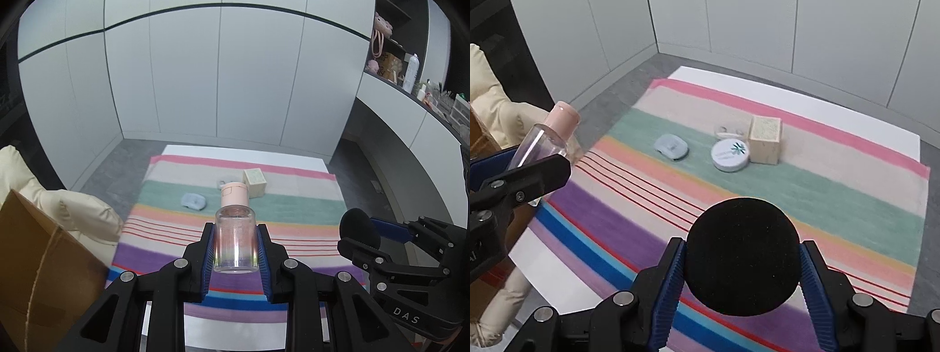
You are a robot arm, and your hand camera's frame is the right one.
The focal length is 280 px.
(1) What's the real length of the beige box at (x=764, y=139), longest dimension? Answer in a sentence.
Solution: At full length, the beige box at (x=764, y=139) measures close to 2.7 inches.
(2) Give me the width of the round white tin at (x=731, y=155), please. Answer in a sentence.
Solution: The breadth of the round white tin at (x=731, y=155) is about 2.3 inches.
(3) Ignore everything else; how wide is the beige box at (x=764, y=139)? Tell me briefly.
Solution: For the beige box at (x=764, y=139), the width is 1.8 inches.
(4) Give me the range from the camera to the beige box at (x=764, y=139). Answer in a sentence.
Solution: Relative to the camera, the beige box at (x=764, y=139) sits at a depth of 14.9 inches.
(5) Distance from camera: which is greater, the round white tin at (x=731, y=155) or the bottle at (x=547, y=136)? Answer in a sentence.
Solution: From the camera's viewpoint, the farther of the round white tin at (x=731, y=155) and the bottle at (x=547, y=136) is the round white tin.
